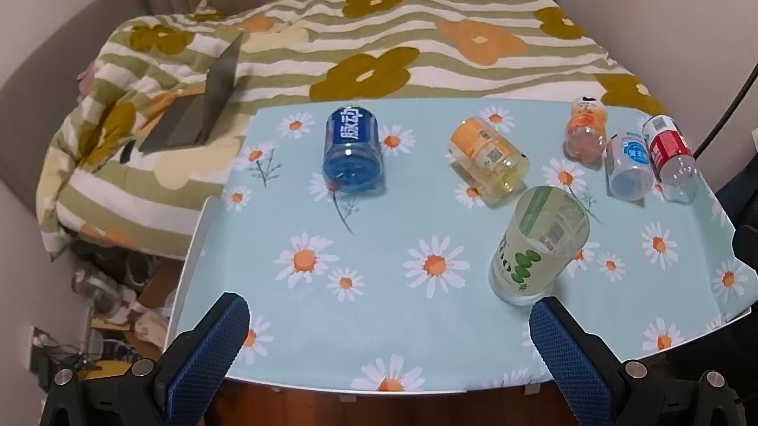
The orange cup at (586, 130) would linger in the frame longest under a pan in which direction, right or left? Right.
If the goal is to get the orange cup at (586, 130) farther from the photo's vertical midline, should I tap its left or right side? Left.
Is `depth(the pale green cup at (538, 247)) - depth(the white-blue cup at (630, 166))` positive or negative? Negative.
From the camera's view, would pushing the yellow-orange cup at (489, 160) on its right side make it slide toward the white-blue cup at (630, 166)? No.
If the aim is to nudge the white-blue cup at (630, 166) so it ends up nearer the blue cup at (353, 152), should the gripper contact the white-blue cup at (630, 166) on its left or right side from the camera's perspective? Right.
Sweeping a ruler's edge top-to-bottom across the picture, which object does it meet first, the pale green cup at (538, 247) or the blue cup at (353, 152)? The blue cup.
